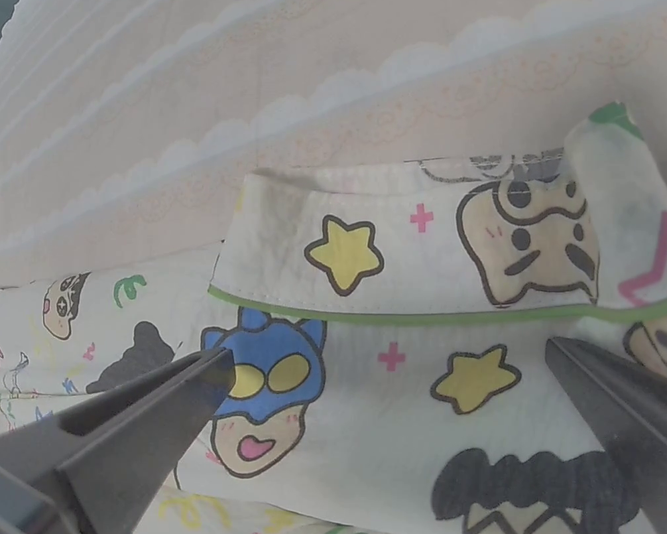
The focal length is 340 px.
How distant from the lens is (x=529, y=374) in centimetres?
8.1

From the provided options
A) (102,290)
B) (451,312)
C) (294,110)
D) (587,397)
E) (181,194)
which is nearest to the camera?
(587,397)

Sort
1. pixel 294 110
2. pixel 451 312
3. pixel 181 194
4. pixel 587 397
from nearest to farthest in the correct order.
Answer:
pixel 587 397
pixel 451 312
pixel 294 110
pixel 181 194

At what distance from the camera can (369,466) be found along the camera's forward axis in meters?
0.096

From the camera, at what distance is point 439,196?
0.309ft

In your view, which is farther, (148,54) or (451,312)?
(148,54)

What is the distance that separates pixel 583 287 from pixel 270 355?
91mm

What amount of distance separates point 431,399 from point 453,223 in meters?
0.050

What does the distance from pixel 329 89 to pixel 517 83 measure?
7.0 centimetres

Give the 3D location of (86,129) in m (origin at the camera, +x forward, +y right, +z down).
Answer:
(0.206, -0.180, -0.086)

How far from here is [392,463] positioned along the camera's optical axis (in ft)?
0.311

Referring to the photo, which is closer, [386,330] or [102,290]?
[386,330]

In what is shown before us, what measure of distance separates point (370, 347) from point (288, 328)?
0.026 metres

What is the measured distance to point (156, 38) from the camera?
18.2 cm

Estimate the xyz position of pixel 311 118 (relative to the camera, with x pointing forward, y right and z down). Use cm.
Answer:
(12.2, -0.9, -5.5)

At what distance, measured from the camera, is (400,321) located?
98mm

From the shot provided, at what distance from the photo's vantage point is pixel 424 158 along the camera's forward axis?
3.99 inches

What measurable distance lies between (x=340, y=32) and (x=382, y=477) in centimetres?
15.9

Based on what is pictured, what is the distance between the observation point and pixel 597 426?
0.216 ft

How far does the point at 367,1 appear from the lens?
0.378 ft

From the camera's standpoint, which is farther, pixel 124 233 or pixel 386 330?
pixel 124 233

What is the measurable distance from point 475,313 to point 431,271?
0.016m

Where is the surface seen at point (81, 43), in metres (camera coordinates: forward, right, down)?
(0.249, -0.255, -0.196)
